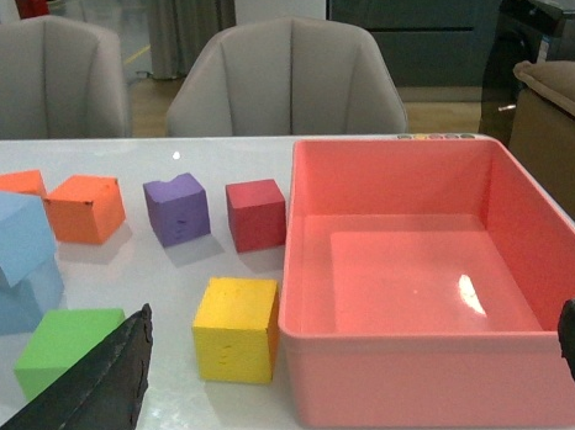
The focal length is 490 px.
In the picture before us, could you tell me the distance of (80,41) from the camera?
3.374 ft

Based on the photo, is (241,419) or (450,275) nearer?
(241,419)

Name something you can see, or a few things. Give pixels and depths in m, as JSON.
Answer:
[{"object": "pink bin", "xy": [443, 373], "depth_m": 0.330}]

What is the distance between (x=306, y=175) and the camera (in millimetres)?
610

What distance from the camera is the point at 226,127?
1.061 m

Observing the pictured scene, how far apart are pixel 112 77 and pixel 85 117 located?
11.1 cm

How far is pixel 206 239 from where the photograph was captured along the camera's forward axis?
602mm

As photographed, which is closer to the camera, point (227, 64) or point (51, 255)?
point (51, 255)

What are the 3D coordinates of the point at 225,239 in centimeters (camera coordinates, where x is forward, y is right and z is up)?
(60.2, -7.6, -3.0)

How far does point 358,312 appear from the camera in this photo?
481 mm

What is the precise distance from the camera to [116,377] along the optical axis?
8.3 centimetres

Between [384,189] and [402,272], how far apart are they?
127 mm

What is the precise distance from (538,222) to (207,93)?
0.723m

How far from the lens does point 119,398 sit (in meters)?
0.085

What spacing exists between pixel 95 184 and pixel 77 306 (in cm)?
16.2

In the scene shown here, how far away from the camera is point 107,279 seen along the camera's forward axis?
542mm

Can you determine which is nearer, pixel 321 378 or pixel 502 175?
pixel 321 378

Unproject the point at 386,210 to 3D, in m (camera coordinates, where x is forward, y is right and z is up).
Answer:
(0.631, 0.128, 0.006)
